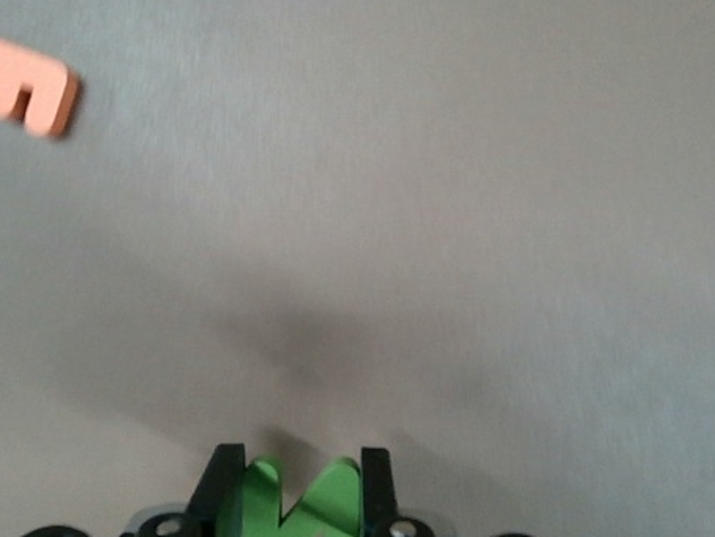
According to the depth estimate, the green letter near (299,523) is fifteen centimetres from the camera.
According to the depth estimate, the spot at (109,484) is eighteen centimetres from the camera.
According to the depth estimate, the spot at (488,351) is eighteen centimetres from the camera.
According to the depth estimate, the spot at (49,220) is eighteen centimetres from the camera.
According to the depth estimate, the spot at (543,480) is nineteen centimetres from the camera.
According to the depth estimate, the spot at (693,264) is eighteen centimetres from the camera.
